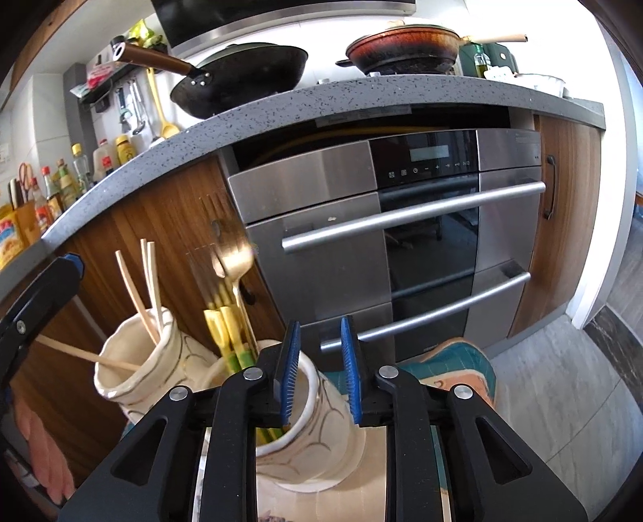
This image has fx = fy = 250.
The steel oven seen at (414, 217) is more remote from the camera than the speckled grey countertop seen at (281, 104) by 3 in.
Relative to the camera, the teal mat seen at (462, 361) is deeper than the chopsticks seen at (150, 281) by 4 in.
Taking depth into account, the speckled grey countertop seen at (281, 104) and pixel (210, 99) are 12 in apart.
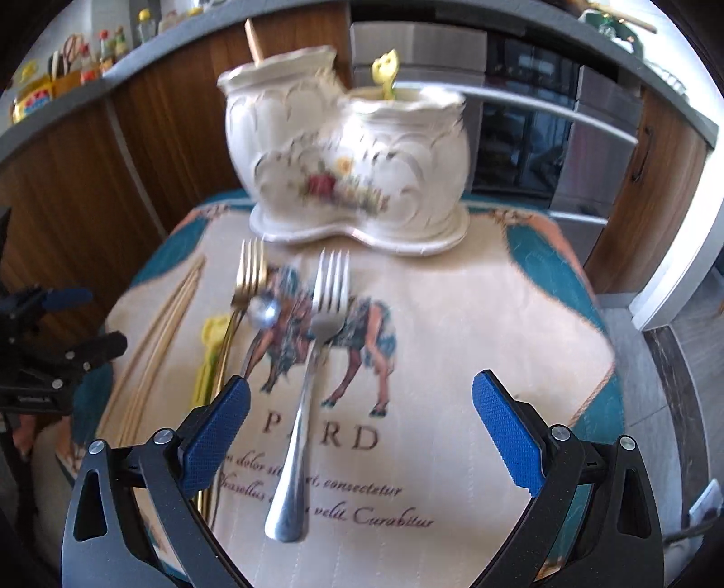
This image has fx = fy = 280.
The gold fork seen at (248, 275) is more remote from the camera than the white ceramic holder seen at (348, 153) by 2 in.
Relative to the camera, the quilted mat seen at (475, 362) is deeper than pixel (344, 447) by 1 in.
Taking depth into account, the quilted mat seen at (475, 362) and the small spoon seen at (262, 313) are 5 in apart.
